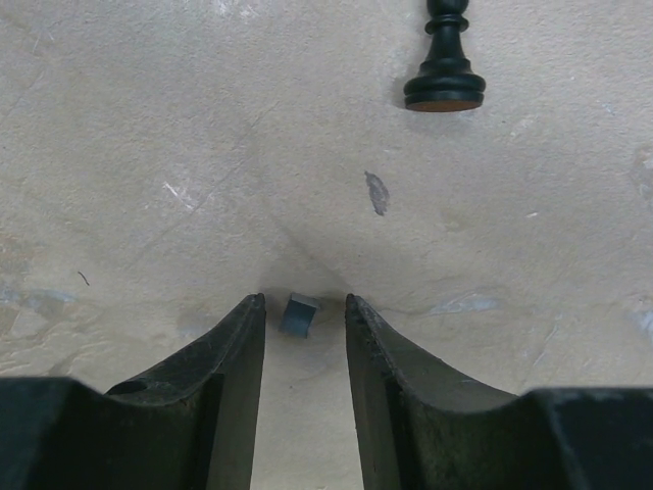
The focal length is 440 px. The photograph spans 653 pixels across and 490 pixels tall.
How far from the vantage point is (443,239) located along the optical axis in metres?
0.146

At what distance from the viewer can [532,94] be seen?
131 millimetres

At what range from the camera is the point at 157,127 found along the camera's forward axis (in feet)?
0.435

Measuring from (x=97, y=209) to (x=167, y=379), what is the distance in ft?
0.287

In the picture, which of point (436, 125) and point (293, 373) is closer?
point (436, 125)

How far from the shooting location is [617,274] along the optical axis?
151 mm

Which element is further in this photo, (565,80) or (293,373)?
(293,373)

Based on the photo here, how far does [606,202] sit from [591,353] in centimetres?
5.6

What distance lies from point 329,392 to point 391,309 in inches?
1.63

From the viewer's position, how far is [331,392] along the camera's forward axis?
0.548 feet

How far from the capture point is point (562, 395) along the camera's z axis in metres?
0.035

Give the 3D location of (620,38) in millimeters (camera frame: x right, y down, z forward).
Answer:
(82, -57, 126)

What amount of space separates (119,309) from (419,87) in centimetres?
12.3

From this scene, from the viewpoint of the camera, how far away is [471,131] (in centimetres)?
13.5

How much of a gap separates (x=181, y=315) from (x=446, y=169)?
0.336 ft

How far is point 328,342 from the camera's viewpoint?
16.0cm

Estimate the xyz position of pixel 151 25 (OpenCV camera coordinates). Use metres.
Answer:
(-0.049, -0.062, 0.123)

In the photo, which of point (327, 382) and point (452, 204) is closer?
point (452, 204)

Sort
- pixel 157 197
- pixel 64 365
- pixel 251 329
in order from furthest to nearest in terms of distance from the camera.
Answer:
pixel 64 365 → pixel 157 197 → pixel 251 329

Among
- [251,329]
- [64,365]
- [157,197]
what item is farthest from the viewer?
[64,365]

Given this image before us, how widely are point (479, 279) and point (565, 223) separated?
0.106 feet

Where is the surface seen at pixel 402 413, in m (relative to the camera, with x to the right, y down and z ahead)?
(0.012, 0.027, 0.072)

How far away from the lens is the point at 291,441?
0.175 m
